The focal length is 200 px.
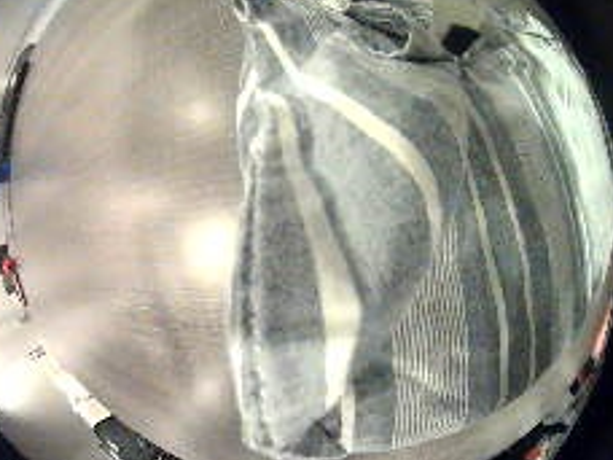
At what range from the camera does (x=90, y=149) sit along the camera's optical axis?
0.077 meters

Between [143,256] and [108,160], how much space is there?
63 millimetres

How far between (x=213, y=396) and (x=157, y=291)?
0.079 m

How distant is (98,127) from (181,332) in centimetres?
13.9

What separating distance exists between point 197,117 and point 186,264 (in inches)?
2.57

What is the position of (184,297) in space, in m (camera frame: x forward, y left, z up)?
(0.083, 0.058, -0.033)

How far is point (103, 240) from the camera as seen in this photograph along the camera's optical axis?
8.6 cm

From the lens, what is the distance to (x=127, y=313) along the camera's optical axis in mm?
93

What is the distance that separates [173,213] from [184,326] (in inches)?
2.39

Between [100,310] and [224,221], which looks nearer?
[224,221]

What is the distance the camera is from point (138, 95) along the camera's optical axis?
68mm

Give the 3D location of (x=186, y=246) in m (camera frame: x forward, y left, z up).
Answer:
(0.078, 0.052, -0.007)

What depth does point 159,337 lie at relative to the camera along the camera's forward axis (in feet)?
0.300

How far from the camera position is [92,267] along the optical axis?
9.3 centimetres

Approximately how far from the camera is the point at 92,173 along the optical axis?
0.080m

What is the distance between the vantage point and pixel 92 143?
0.077 metres

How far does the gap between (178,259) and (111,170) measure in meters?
0.070

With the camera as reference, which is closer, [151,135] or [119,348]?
[151,135]

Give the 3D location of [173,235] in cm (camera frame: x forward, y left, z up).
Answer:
(7.8, 5.9, -0.2)

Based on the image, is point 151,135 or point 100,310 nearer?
point 151,135

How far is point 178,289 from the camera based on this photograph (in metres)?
0.082
